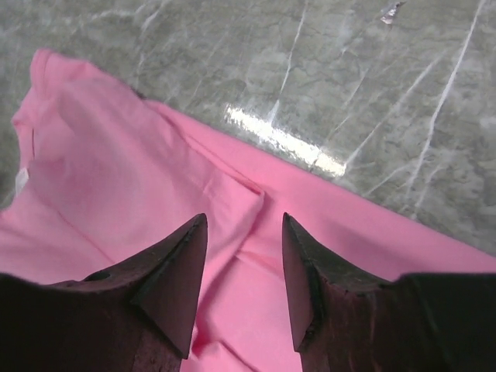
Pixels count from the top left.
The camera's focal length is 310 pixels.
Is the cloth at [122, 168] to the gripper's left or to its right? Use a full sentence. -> In the photo, the cloth at [122, 168] is found to the left of the gripper.
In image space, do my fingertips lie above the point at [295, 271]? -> Yes.
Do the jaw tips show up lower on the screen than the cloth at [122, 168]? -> Yes.
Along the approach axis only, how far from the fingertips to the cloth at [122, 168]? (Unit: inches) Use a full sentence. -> To be level with the cloth at [122, 168], the gripper must still advance 3.3 inches.
